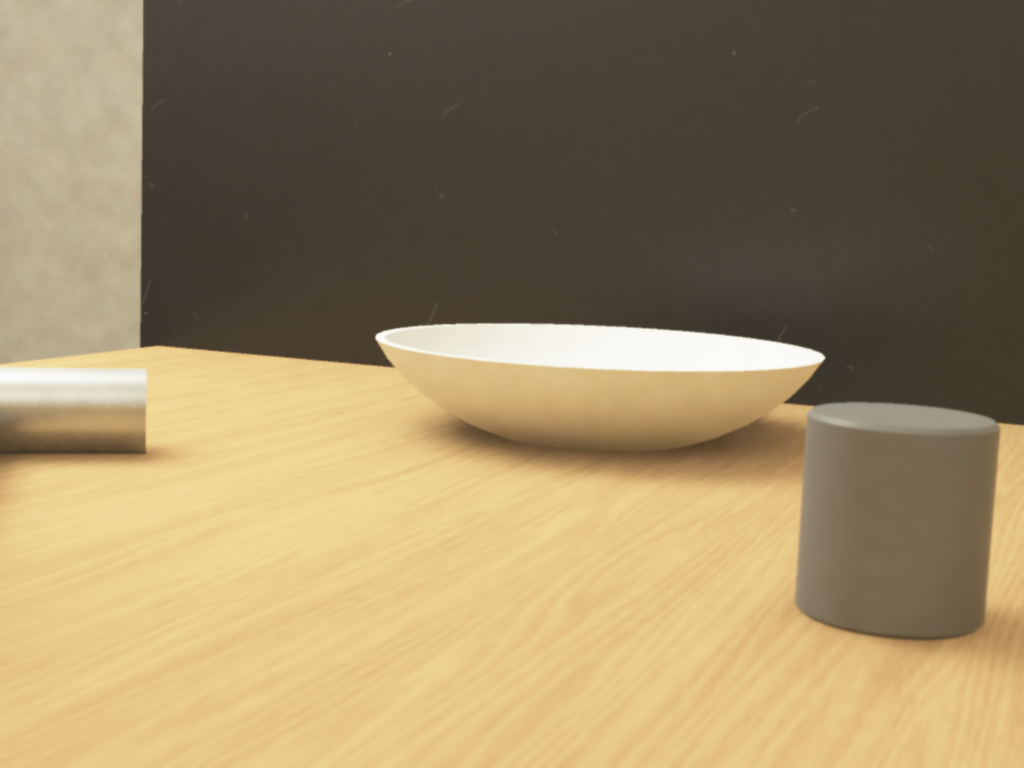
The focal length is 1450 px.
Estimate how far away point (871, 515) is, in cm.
28.8
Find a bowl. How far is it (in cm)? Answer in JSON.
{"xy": [598, 393], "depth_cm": 45.9}
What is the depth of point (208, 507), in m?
0.385
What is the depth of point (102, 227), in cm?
338.3
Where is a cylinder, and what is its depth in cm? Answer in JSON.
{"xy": [896, 519], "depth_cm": 28.6}
